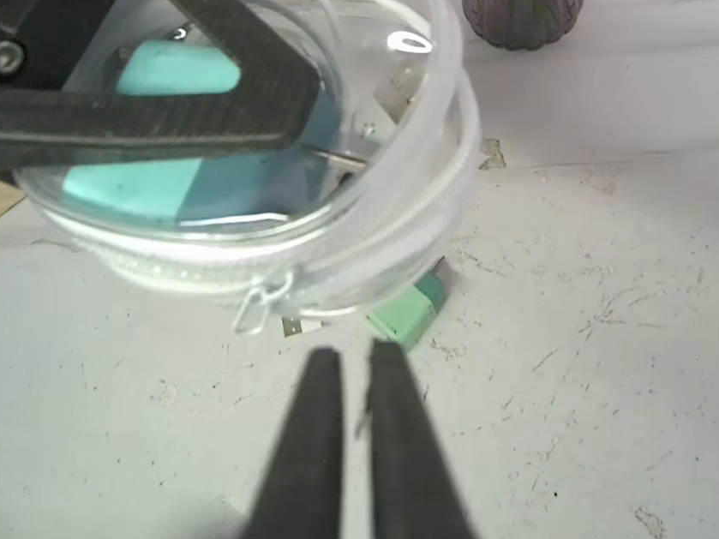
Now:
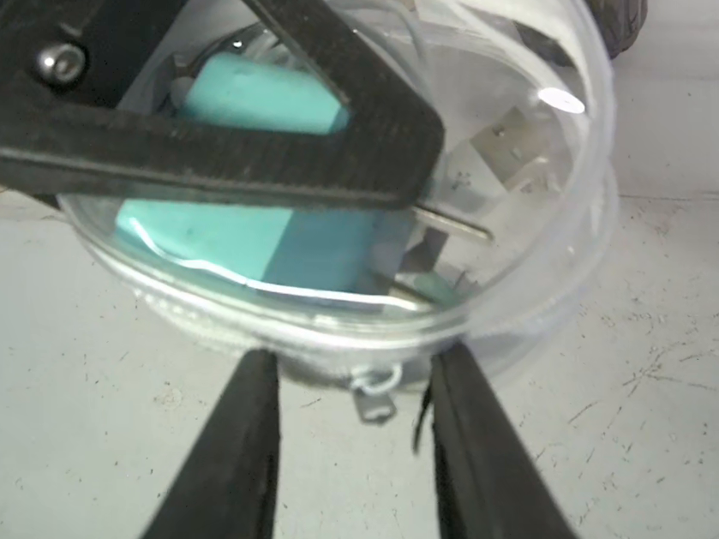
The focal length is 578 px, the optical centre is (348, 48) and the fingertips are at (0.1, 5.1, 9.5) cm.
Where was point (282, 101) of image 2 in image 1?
[192, 72]
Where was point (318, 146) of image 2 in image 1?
[215, 103]
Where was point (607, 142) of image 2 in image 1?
[456, 66]
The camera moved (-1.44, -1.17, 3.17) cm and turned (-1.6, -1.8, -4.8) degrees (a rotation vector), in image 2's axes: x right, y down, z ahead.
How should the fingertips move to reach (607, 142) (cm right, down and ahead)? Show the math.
Same point in image 1: (456, 66)
Lens distortion: small
Without the rotation = (456, 66) rotated by (1.6, 1.8, 4.8) degrees = (474, 60)
Parallax in x = 474 - 607 = -133 px
Pixels from centre = 474 - 348 = 126 px
Depth = (focal length * move right - pixels from centre * move ahead) / parallax = (578 * (-1.44) - 126 * 3.17) / (-133) = (-832.32 - 399.42) / (-133) = -1231.74 / (-133) = 9.3 cm
Right of the camera = (x - centre x) * depth / focal length = (607 - 348) * 9.3 / 578 = 4.2 cm
Down from the camera = (y - centre y) * depth / focal length = (142 - 48) * 9.3 / 578 = 1.5 cm
Offset = (right, down, depth) - fingertips = (4.2, 1.5, 9.3) - (0.1, 5.1, 9.5) = (4.1, -3.6, -0.2) cm
If I closed now, would that point be between the fingertips? no
